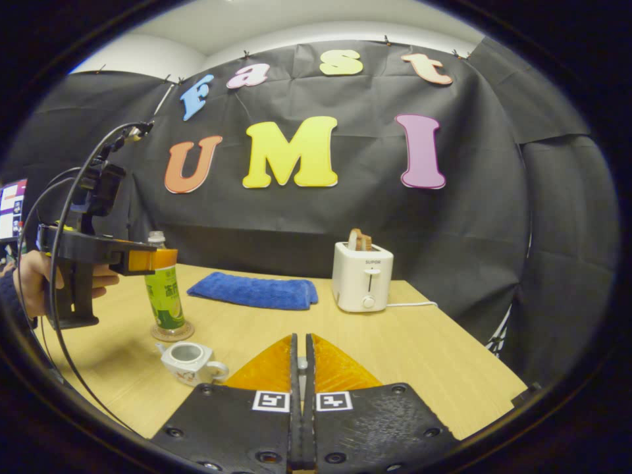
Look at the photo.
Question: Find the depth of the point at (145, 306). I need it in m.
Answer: About 0.372 meters.

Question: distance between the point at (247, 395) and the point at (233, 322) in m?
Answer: About 0.386 meters.

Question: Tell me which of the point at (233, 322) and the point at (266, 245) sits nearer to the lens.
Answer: The point at (233, 322).

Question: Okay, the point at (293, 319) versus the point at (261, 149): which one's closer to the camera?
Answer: The point at (293, 319).

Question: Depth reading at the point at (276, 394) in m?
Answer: About 0.064 meters.

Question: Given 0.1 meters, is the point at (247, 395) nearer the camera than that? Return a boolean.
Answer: True

